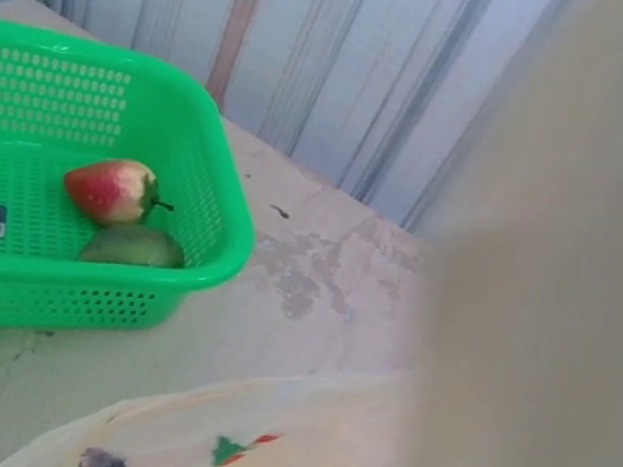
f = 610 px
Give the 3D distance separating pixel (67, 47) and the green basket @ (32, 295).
around 9.3 inches
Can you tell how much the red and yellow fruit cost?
No, I can't tell its price from the photo.
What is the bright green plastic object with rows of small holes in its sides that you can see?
A plastic basket
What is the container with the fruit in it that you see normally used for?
Holding or carrying small items
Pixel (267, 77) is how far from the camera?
around 29.2 inches
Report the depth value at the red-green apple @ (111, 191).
around 19.1 inches
